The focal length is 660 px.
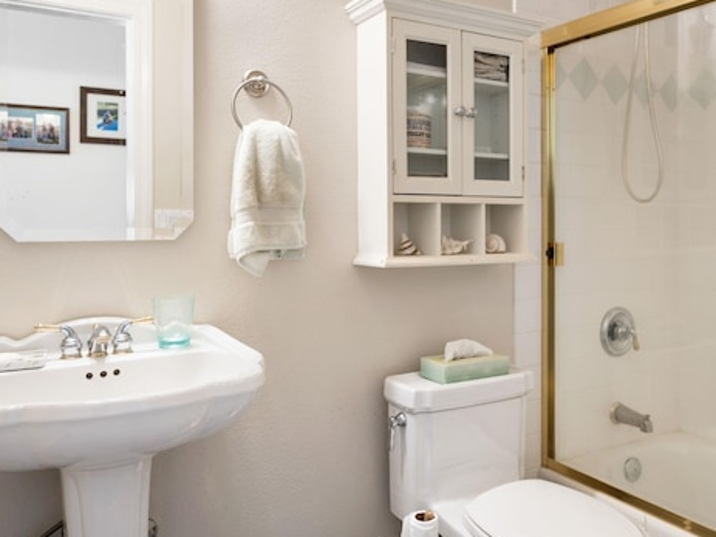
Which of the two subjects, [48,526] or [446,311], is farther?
[446,311]

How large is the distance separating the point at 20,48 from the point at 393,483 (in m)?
1.44

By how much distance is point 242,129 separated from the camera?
173 cm

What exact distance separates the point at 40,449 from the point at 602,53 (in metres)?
1.91

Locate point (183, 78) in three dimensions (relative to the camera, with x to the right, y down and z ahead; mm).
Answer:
(-426, -466, 1647)

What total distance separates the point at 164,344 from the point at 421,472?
76 centimetres

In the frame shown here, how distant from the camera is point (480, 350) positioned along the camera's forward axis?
1.94m

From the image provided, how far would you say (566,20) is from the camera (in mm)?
2256

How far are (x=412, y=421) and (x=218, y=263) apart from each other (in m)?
0.67

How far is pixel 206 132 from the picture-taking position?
1699 mm

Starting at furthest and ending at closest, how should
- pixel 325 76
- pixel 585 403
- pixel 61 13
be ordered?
pixel 585 403
pixel 325 76
pixel 61 13

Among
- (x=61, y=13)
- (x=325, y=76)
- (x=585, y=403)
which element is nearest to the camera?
(x=61, y=13)

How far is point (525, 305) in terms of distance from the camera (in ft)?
7.33

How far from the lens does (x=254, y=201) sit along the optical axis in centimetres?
160

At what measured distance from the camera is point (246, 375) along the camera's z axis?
1.28m

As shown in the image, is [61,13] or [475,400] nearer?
[61,13]

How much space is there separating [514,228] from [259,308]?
0.80m

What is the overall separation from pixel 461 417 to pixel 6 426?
113 centimetres

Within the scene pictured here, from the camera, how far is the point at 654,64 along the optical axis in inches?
78.2

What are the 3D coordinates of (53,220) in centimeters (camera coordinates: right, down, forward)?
(-69, -11, 155)

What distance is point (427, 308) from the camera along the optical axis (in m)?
2.04

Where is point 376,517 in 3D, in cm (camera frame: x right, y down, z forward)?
(6, 73, 196)

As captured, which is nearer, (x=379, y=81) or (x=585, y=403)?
(x=379, y=81)
